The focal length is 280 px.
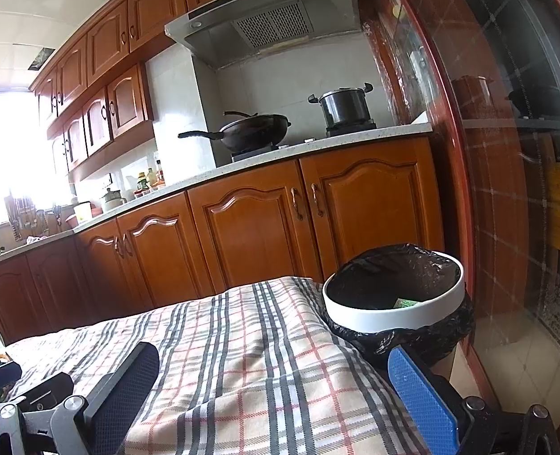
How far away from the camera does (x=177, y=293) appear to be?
1.10 meters

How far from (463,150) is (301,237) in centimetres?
58.6

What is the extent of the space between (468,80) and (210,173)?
0.85 m

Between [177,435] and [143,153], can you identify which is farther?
[143,153]

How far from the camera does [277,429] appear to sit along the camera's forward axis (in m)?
0.16

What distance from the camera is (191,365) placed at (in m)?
0.27

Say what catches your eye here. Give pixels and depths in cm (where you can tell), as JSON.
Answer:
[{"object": "red-framed glass door", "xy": [535, 181]}, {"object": "bin", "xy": [396, 311], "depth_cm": 26.0}]

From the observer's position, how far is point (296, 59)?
1.30 m

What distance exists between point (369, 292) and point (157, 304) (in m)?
1.06

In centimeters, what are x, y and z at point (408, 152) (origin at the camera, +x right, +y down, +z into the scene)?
(39.9, -24.3, 77.7)

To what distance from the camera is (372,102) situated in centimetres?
125.7

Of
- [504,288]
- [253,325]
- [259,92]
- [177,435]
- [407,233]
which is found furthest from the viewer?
[259,92]

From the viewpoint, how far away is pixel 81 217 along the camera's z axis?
1.42 meters

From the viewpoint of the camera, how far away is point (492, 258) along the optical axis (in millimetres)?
538

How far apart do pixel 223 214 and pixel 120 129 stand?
0.94m

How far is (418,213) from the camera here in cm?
81.0

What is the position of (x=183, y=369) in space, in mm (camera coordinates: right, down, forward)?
(-108, 155, 264)
